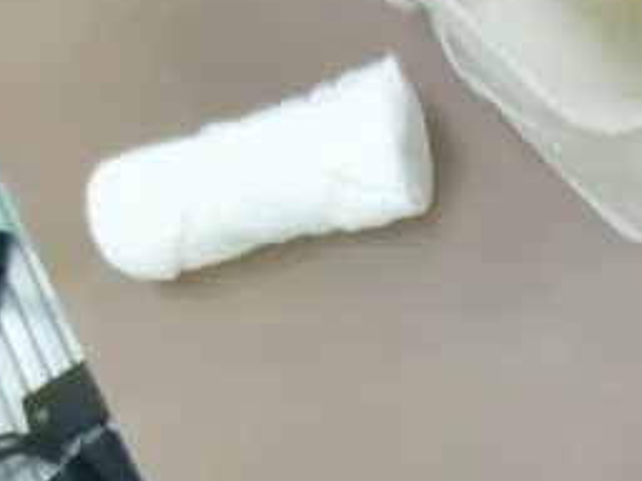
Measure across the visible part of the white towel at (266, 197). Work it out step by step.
True size: about 7.6 cm
Opposite edges: (239, 122), (282, 242)
Size in the image = sqrt((282 - 239)^2 + (242 - 122)^2) = 127 px
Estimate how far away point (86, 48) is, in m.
0.687
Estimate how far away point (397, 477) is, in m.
0.517
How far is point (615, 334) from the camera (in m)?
0.494
